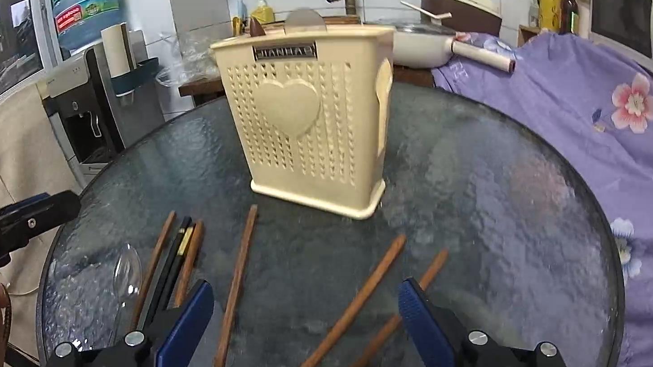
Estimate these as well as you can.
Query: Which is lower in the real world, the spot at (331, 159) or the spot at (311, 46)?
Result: spot at (331, 159)
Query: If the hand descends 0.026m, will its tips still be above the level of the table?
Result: Yes
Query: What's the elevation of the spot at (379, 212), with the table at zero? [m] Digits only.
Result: 0.000
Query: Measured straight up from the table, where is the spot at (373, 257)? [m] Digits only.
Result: 0.000
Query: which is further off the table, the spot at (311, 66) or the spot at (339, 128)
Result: spot at (311, 66)
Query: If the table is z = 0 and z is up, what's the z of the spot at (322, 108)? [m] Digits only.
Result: 0.102
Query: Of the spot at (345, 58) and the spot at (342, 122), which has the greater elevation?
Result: spot at (345, 58)
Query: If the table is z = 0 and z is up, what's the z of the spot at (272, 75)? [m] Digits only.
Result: 0.127
